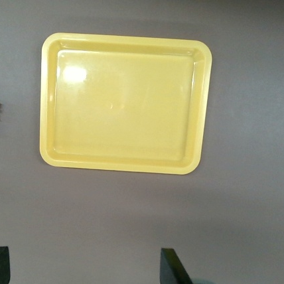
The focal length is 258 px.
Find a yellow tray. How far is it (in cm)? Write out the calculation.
Position in the image: (125, 103)
Edges: (40, 98), (205, 108)
Size in the image = √((205 - 40)² + (108 - 98)²) = 165 px
Actual size ≈ 33.9 cm
Distance = focal length · actual size / size in the image = 258 · 33.9 / 165 = 53.0 cm
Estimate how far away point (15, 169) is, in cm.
57.6
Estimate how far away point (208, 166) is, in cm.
56.1
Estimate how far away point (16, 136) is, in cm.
56.3
